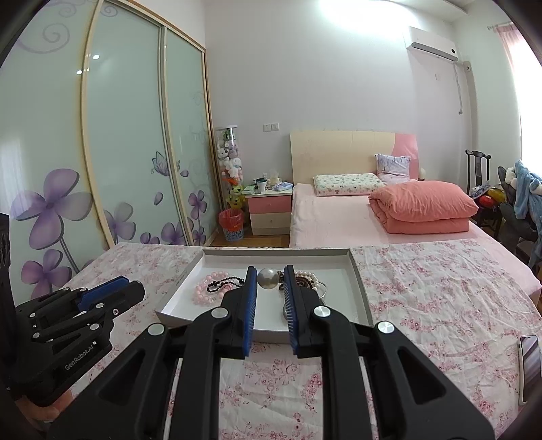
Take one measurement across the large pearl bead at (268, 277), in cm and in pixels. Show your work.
Physical size: about 1.3 cm
Edge pixels: (268, 267), (268, 289)
Apparent size = 289 - 267 = 22 px
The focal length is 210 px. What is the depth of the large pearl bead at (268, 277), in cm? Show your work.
Depth = focal length * physical size / apparent size = 210 * 1.3 / 22 = 12.4 cm
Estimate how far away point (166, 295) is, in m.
0.31
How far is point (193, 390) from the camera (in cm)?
3.8
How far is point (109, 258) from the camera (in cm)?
50.3
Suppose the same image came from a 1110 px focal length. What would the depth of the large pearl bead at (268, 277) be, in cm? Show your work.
Depth = focal length * physical size / apparent size = 1110 * 1.3 / 22 = 65.6 cm
